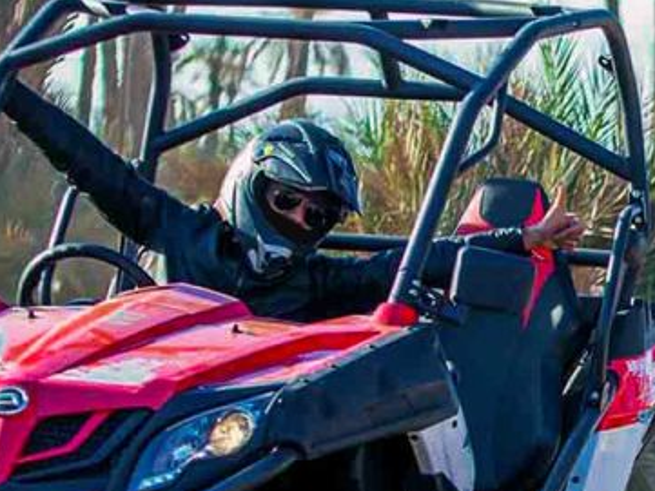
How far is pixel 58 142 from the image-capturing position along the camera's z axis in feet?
24.5

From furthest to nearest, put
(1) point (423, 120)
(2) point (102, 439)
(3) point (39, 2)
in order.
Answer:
1. (3) point (39, 2)
2. (1) point (423, 120)
3. (2) point (102, 439)

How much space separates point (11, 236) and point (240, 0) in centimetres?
1688

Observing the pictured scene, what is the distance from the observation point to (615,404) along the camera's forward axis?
790 cm

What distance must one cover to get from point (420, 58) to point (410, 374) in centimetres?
97

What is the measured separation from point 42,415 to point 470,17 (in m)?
2.06

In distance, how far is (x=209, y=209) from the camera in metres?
7.77

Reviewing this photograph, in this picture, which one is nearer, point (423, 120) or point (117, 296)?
point (117, 296)

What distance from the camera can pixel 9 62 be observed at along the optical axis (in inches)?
276

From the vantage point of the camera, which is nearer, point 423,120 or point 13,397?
point 13,397

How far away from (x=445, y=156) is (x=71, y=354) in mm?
1104

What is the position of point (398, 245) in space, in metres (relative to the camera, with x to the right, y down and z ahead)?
(0.21, 0.00, 8.37)

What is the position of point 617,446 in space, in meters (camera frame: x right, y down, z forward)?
(0.82, 0.57, 7.92)

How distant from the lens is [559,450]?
7.71 meters

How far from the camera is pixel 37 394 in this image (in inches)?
239

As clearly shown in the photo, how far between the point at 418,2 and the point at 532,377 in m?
1.08

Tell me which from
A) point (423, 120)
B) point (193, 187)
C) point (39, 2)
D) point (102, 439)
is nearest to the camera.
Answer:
point (102, 439)

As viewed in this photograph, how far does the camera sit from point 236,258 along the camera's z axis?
24.7ft

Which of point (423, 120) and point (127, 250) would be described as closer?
point (127, 250)

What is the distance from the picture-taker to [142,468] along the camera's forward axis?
5.97 metres

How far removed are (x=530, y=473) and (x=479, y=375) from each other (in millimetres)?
324

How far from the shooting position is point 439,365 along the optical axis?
661 centimetres

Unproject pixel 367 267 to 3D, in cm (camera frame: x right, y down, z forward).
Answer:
(11, 6, 755)
